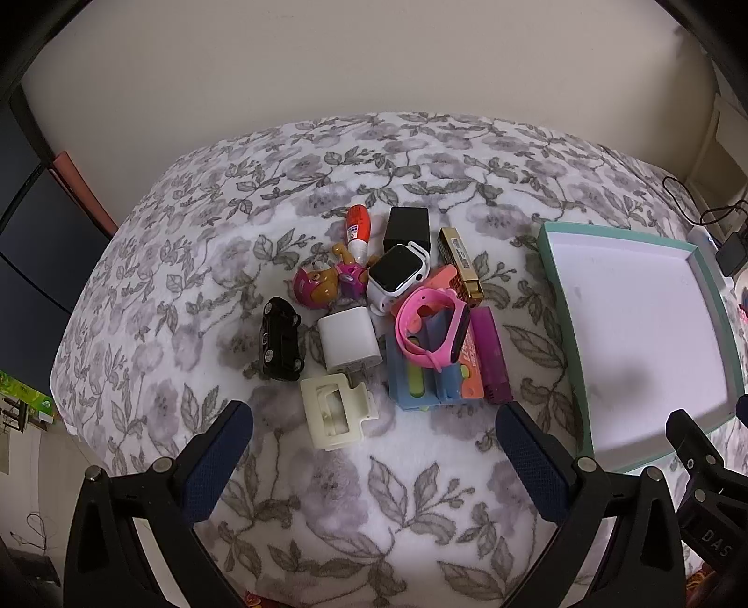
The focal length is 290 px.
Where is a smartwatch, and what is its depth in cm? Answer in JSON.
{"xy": [401, 269], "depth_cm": 21.2}
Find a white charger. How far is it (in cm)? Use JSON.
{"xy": [346, 332], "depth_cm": 21.7}
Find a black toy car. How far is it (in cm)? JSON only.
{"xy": [281, 362], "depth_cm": 21.6}
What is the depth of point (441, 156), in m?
0.343
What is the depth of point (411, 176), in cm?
32.6
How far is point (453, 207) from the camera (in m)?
0.295
